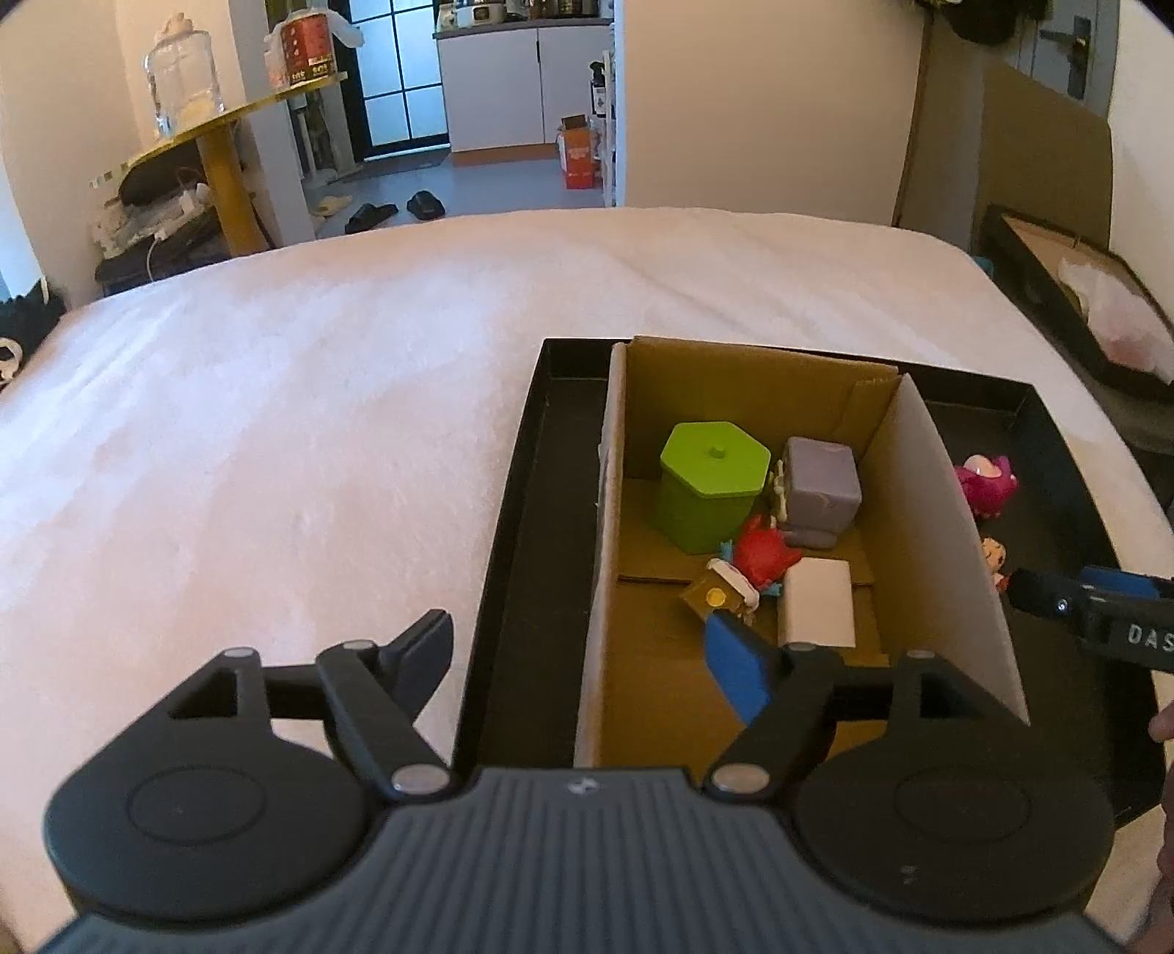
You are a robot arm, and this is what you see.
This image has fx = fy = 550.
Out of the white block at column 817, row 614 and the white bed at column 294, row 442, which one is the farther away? white bed
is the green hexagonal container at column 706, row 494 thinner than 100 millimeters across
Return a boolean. True
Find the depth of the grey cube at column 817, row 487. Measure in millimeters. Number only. 259
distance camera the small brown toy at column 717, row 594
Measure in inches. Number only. 9.8
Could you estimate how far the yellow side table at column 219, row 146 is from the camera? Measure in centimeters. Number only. 72.1
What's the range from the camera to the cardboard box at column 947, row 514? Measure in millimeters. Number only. 204
